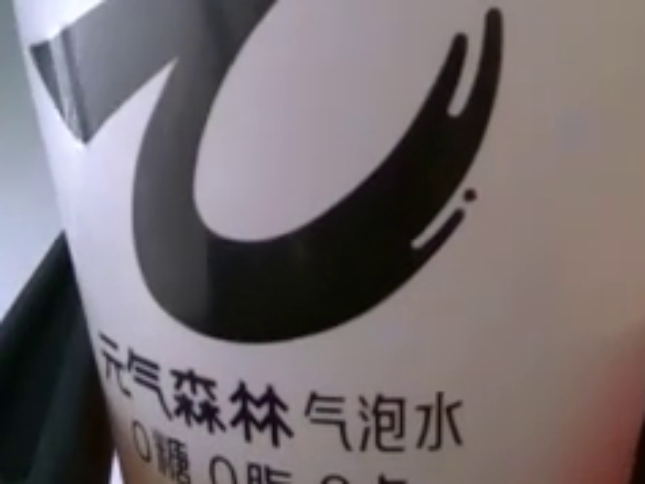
Range to the spot at (387,450)?
Answer:
Approx. 8 centimeters.
For this image, determine the depth of the spot at (537,420).
Answer:
Approx. 8 centimeters.
How far back from the lens is the spot at (202,134)?
Answer:
Approx. 7 centimeters.
Estimate how far from the lens the spot at (613,322) is.
Answer:
Approx. 8 centimeters.
What distance separates the spot at (537,420) from the spot at (613,322)?
Answer:
Approx. 1 centimeter.
Are the camera and the spot at (121,382) less than 10 centimeters apart? Write 1 for yes and 0 for no.
Answer:
1
